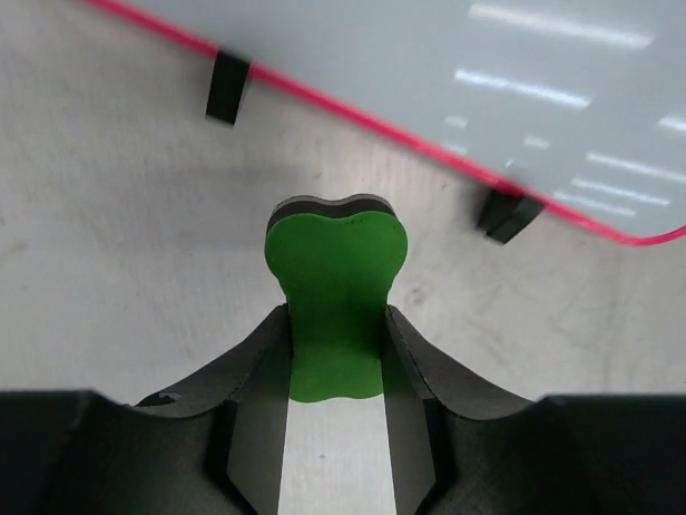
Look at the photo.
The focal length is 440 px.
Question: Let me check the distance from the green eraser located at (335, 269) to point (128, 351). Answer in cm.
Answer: 15.4

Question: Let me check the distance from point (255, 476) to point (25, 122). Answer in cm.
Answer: 19.7

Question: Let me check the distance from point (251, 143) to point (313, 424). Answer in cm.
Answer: 16.2

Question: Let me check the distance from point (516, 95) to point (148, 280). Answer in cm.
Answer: 20.1

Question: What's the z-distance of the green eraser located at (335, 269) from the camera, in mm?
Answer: 128

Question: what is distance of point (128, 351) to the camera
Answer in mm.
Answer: 226

